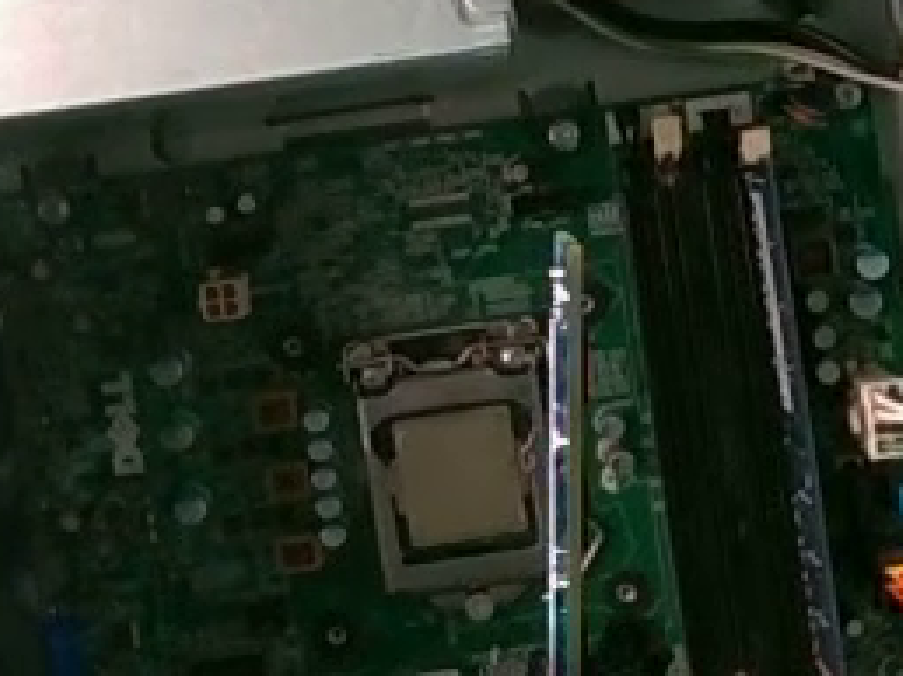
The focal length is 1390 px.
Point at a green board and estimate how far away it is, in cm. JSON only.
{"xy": [187, 309], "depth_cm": 35.3}
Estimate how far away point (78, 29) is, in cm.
21.2
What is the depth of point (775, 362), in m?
0.337
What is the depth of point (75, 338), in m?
0.354
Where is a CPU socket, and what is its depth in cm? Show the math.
Location: (442, 397)
Edge pixels: (440, 334), (471, 588)
Size in pixels = sqrt((471 - 440)**2 + (588 - 334)**2) = 256 px
Physical size ~ 6.4 cm
Depth = focal length * physical size / size in pixels = 1390 * 6.4 / 256 = 34.8 cm
